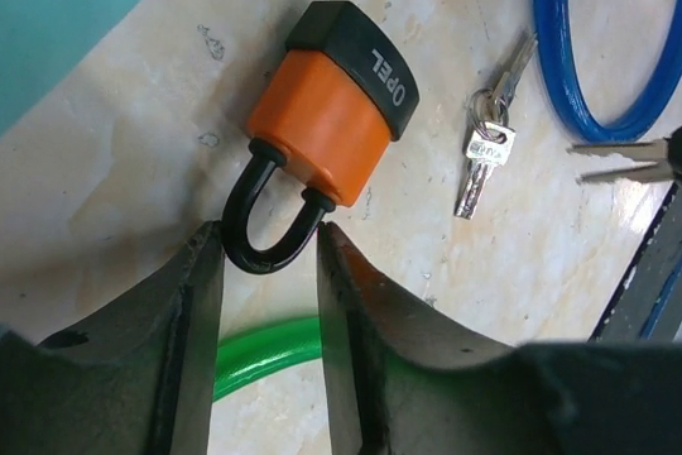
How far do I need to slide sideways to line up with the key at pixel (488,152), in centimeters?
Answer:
right 8.9 cm
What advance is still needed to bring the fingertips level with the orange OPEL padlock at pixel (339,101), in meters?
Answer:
0.024 m
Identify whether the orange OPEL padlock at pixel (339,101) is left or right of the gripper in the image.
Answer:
right
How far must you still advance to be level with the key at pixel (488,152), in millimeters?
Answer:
65 mm
